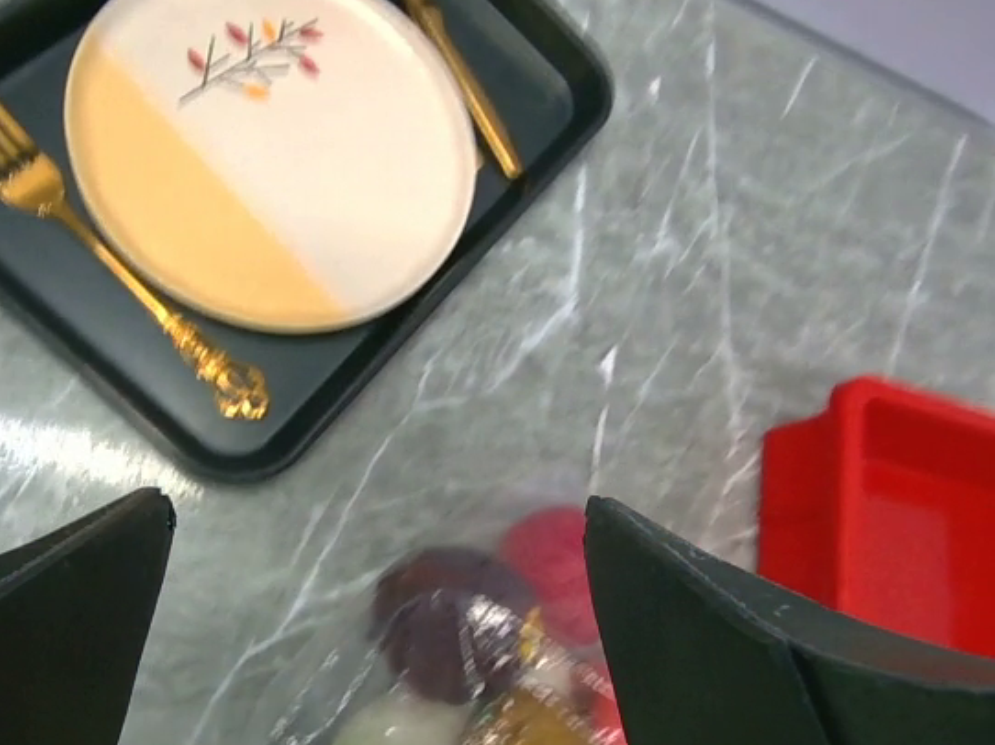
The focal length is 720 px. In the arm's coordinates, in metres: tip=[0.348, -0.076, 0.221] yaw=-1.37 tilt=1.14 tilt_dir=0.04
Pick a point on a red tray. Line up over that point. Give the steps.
Red tray: pixel (878, 485)
Where the gripper would land: (250, 554)
Error right in the image ≈ 0.398 m
Error up in the image ≈ 0.054 m
Image right, in the arm's axes = (cos(yaw), sin(yaw)) = (cos(-1.37), sin(-1.37)) = (0.199, -0.980)
Image up, in the arm's axes = (-sin(yaw), cos(yaw)) = (0.980, 0.199)
Move = error right · image right + error up · image up = 0.398 · (0.199, -0.980) + 0.054 · (0.980, 0.199) = (0.132, -0.379) m
Target = tip + move = (0.348, -0.076) + (0.132, -0.379) = (0.480, -0.455) m
Length of the move = √(0.132² + (-0.379)²) = 0.401 m
Lined up already (within 0.02 m)? 0.401 ≥ 0.02, so no
